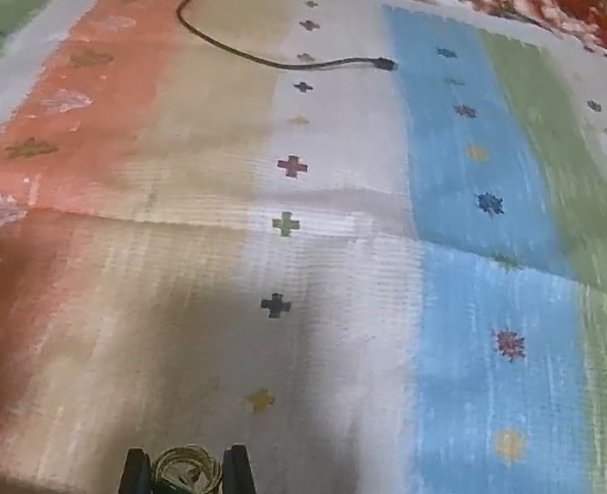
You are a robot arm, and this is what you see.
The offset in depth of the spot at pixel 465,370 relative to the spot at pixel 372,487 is 1.9 inches.
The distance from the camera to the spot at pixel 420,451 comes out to 9.5 inches.
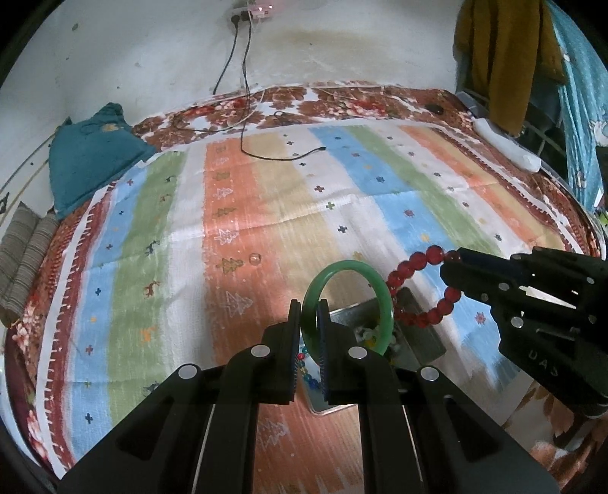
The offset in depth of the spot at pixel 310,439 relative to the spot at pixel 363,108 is -24.2 inches.
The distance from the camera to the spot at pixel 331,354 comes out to 3.2 inches.
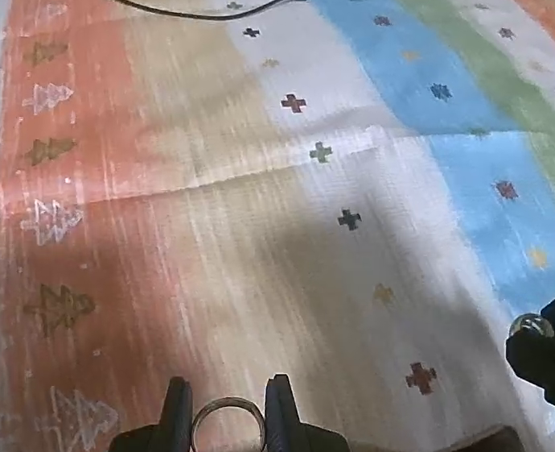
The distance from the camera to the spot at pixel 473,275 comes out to 12.2 inches.
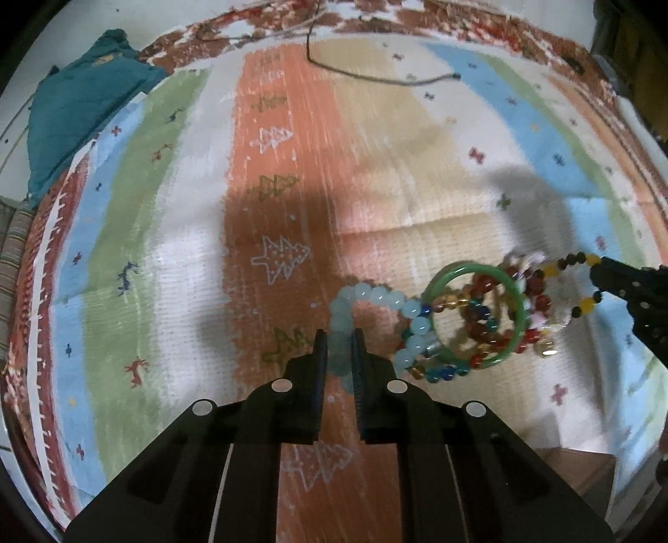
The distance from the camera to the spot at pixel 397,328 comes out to 6.2 inches.
